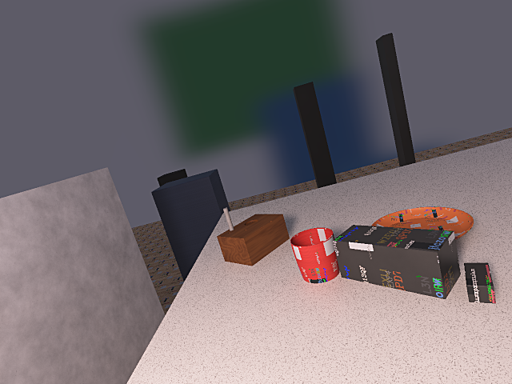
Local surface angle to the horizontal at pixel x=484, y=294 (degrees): 90
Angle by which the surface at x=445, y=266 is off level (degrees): 90
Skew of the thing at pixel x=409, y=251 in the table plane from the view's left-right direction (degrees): 48
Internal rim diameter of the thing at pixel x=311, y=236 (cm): 6.9
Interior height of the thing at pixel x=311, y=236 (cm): 6.2
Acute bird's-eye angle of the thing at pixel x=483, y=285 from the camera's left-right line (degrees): 60
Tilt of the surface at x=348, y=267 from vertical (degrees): 0
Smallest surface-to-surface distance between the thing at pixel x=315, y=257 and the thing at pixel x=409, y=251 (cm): 0.5
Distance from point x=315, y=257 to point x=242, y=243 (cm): 18.5
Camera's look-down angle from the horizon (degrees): 12
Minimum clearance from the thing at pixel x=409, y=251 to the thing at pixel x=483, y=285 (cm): 0.7
